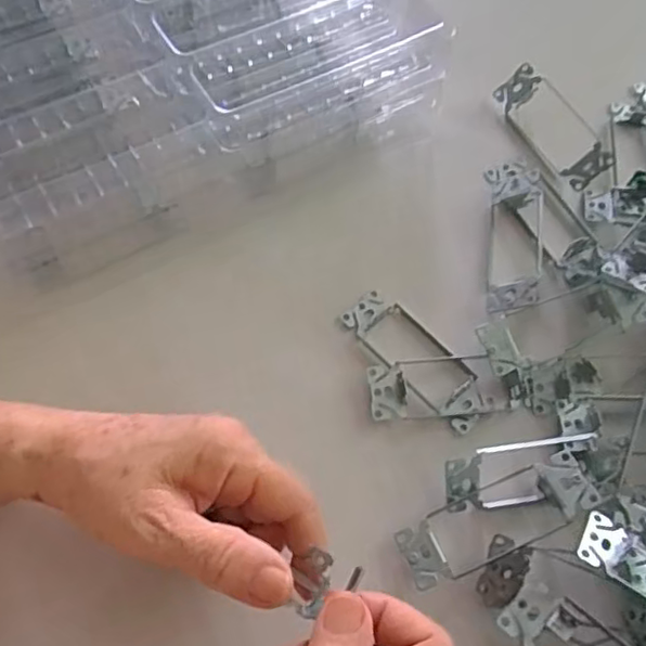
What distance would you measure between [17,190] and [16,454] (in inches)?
6.25

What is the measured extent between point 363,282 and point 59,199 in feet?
0.626

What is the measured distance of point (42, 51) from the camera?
416 millimetres

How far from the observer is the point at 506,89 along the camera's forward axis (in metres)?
0.489

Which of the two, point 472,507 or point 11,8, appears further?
point 11,8

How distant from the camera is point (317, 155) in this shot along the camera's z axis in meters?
0.441

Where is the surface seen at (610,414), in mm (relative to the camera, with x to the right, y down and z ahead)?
(174, 55, 392)

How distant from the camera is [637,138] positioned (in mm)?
488

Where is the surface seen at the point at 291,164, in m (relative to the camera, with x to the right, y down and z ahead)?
(-0.021, -0.106, 0.432)

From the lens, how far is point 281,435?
1.264ft

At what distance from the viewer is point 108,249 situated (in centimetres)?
40.7

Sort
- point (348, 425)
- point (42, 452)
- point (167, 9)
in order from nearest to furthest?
point (42, 452), point (348, 425), point (167, 9)

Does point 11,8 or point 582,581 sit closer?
point 582,581

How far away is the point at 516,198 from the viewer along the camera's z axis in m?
0.449

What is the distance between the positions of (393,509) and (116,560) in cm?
15.2

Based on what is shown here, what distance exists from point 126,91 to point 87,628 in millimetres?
308

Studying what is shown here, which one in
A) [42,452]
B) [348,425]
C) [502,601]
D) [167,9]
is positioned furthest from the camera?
[167,9]

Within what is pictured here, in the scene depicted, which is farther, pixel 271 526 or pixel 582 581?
pixel 582 581

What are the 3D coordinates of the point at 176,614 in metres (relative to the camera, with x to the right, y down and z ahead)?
(-0.077, 0.153, 0.342)

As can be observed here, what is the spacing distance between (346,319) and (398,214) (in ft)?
0.299

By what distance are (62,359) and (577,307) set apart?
0.328 m

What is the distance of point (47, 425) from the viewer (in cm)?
29.9

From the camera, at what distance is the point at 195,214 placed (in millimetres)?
418
